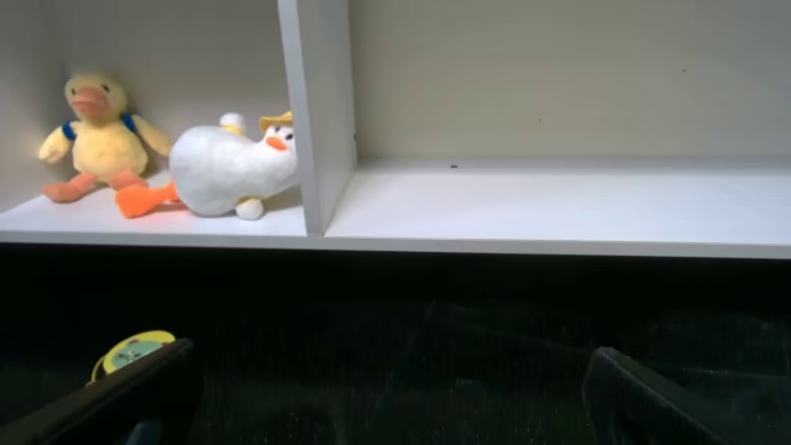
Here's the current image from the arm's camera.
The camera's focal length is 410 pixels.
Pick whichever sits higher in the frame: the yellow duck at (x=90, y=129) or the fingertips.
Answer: the yellow duck at (x=90, y=129)
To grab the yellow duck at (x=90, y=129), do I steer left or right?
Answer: left
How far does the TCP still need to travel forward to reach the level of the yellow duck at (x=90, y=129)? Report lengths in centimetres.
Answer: 31.9
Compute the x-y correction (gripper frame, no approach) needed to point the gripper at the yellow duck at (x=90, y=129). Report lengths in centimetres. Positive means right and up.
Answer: [-30.7, -3.0]
